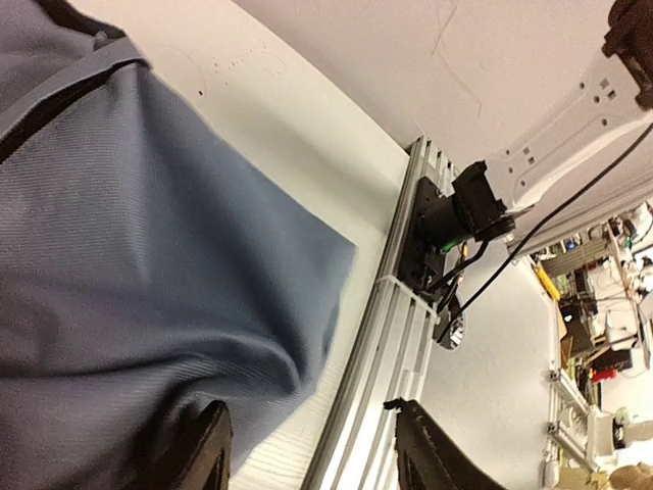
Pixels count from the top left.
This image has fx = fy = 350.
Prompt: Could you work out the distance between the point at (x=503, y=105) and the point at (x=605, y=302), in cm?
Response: 312.9 cm

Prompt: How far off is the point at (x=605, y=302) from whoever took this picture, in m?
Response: 2.385 m

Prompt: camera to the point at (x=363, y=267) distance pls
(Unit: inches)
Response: 15.1 in

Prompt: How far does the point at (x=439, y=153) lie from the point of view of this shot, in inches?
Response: 22.5 in

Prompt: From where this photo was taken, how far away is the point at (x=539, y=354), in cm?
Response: 58.0 cm

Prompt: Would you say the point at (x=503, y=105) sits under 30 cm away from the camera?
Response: No

